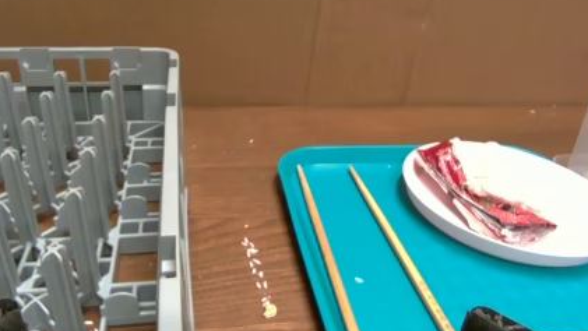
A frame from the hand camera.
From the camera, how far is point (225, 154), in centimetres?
50.1 cm
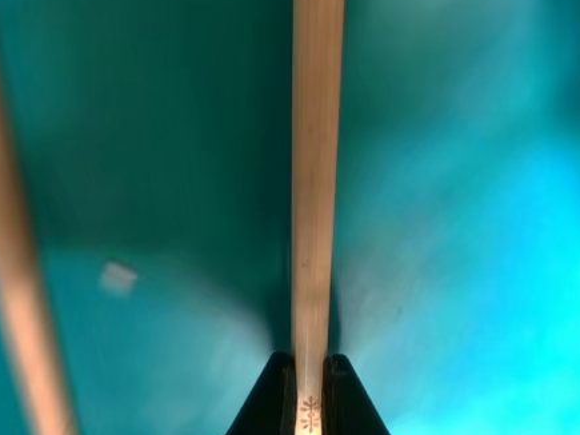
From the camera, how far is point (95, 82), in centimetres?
7.2 cm
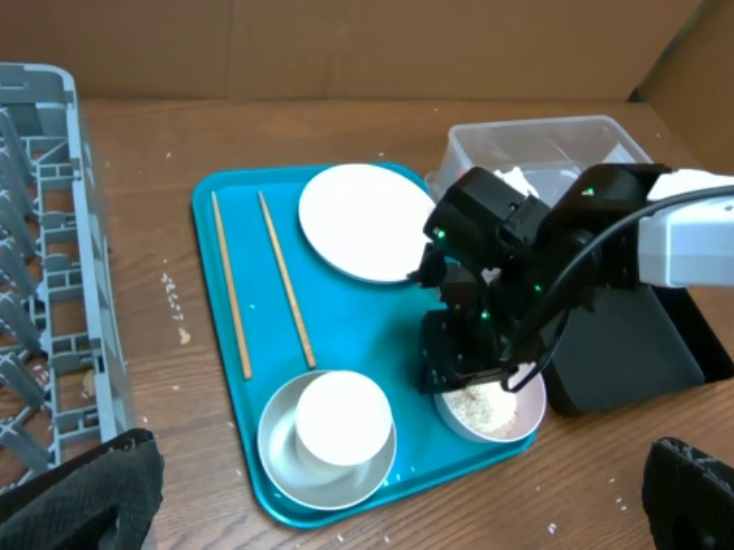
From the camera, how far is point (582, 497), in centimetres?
50.7 cm
